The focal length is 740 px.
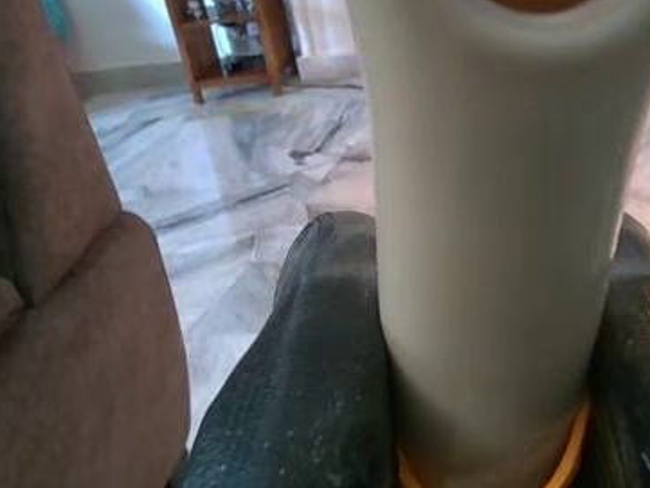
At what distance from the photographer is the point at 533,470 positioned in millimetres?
69

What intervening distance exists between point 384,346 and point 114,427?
0.856 m

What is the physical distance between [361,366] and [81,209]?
32.82 inches

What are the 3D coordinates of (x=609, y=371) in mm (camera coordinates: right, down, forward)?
(26, 12, 66)

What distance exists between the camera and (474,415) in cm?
6.5

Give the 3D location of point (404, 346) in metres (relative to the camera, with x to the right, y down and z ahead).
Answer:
(0.007, 0.009, 0.064)

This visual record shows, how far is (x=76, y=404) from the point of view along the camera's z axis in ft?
2.657

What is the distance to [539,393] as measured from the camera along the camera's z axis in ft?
0.210

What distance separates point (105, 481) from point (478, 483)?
2.829ft

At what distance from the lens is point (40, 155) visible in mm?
811

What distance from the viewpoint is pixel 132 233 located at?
91.3 centimetres

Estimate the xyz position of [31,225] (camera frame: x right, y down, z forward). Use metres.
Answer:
(-0.302, -0.020, 0.803)

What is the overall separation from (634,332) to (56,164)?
2.709 feet

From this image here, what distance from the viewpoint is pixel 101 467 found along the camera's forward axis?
84.9 cm

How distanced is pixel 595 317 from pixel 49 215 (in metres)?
0.815

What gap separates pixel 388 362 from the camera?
0.066 metres

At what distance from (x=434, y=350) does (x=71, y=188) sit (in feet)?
2.724

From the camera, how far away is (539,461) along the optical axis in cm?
6.8
